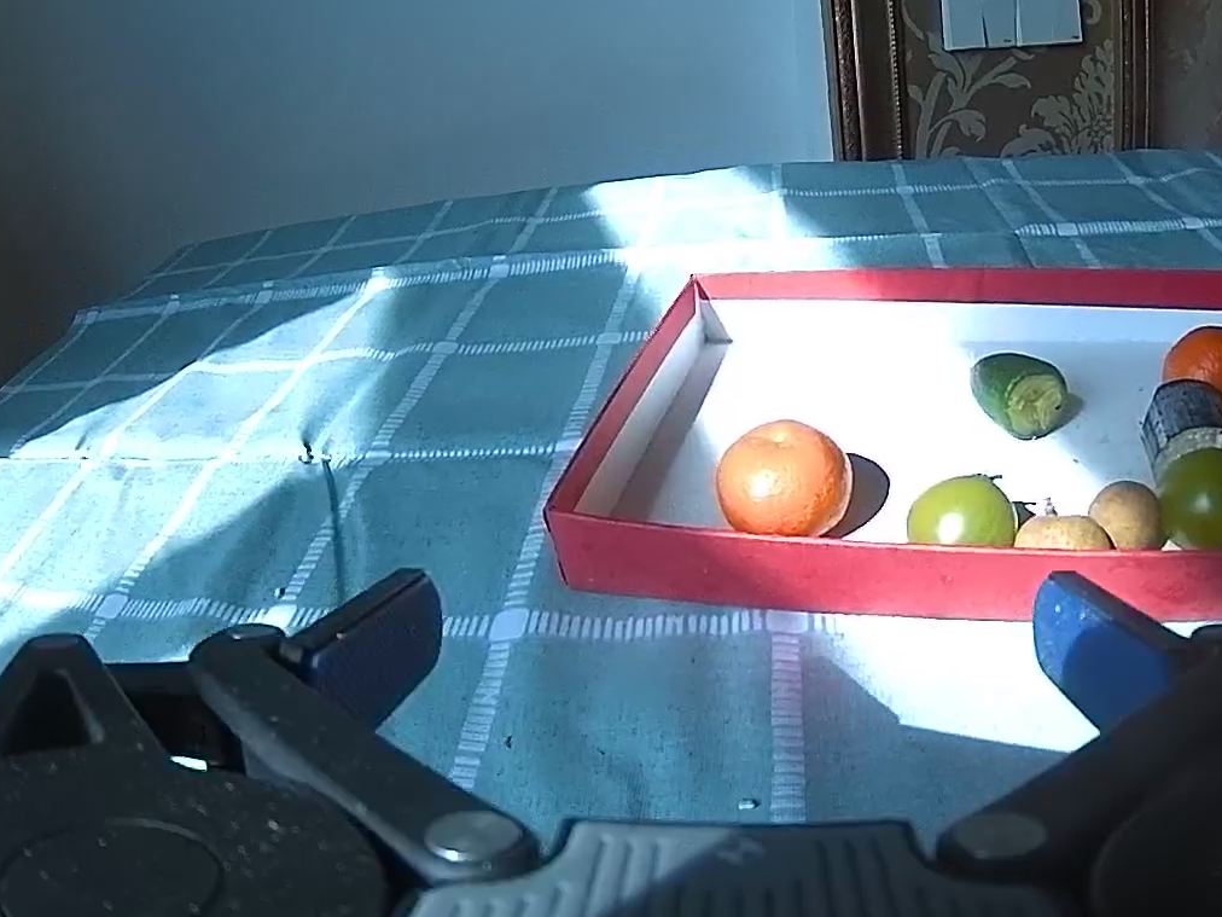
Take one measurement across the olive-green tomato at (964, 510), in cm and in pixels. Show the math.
True size ≈ 3.1 cm
Endpoints: (911, 509), (1015, 511)
Size in pixels = √((1015 - 911)² + (511 - 509)²) = 104 px
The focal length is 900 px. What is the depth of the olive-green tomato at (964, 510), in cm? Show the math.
Distance from the camera = focal length × true size / size in pixels = 900 × 3.1 / 104 = 26.8 cm
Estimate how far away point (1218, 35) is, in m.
1.010
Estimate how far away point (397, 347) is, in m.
0.470
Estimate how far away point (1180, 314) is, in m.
0.379
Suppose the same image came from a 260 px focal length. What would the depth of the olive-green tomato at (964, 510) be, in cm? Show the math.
Distance from the camera = focal length × true size / size in pixels = 260 × 3.1 / 104 = 7.8 cm
